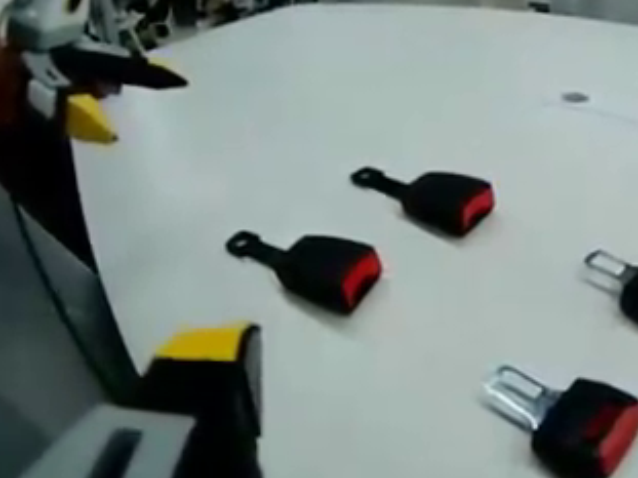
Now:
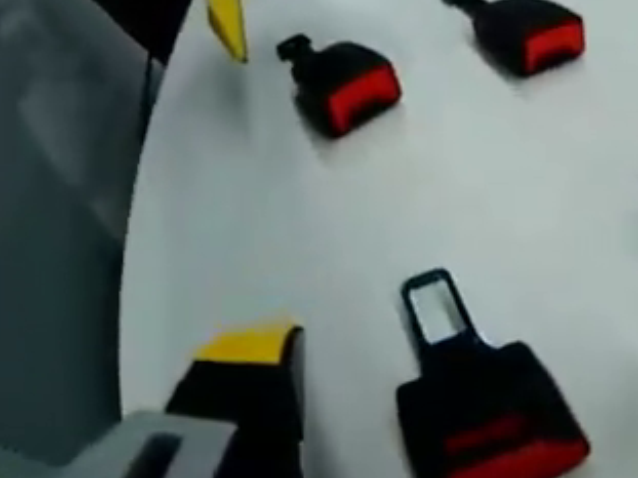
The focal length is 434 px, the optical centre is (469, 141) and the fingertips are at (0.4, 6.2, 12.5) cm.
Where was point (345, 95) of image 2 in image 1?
[351, 280]
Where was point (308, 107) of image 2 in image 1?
[311, 296]
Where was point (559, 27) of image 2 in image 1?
[478, 195]
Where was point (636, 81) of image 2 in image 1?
[536, 216]
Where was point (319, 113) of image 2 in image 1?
[328, 299]
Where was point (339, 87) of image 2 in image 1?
[346, 275]
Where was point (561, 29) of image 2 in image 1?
[479, 196]
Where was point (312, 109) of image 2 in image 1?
[317, 297]
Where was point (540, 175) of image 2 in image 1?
[510, 295]
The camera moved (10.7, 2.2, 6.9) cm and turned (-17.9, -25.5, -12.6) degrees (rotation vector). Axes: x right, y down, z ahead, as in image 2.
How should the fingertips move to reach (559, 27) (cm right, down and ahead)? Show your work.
Match in image 1: (478, 195)
Lens distortion: small
Without the rotation = (478, 195) rotated by (17.9, 25.5, 12.6) degrees = (690, 80)
Disparity in x = 690 - 559 = 131 px
Pixels from centre = 690 - 469 = 221 px
Depth = (focal length * move right - pixels from centre * move ahead) / disparity = (434 * 10.7 - 221 * 6.9) / 131 = (4643.8 - 1524.9) / 131 = 3118.9 / 131 = 23.8 cm
Right of the camera ~ 5.1 cm
Down from the camera ~ -6.5 cm
From the fingertips = (right, down, depth) - fingertips = (5.1, -6.5, 23.8) - (0.4, 6.2, 12.5) = (4.7, -12.7, 11.3) cm
If I closed now, would that point be between the fingertips? no
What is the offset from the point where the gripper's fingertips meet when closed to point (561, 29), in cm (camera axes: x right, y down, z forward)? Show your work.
Match in image 1: (479, 196)
Lens distortion: small
Without the rotation = (479, 196) rotated by (17.9, 25.5, 12.6) degrees = (691, 81)
Disparity in x = 691 - 561 = 130 px
Pixels from centre = 691 - 469 = 222 px
Depth = (focal length * move right - pixels from centre * move ahead) / disparity = (434 * 10.7 - 222 * 6.9) / 130 = (4643.8 - 1531.8) / 130 = 3112 / 130 = 23.9 cm
Right of the camera ~ 5.3 cm
Down from the camera ~ -6.4 cm
From the fingertips = (right, down, depth) - fingertips = (5.3, -6.4, 23.9) - (0.4, 6.2, 12.5) = (4.9, -12.6, 11.4) cm
If I closed now, would that point be between the fingertips? no
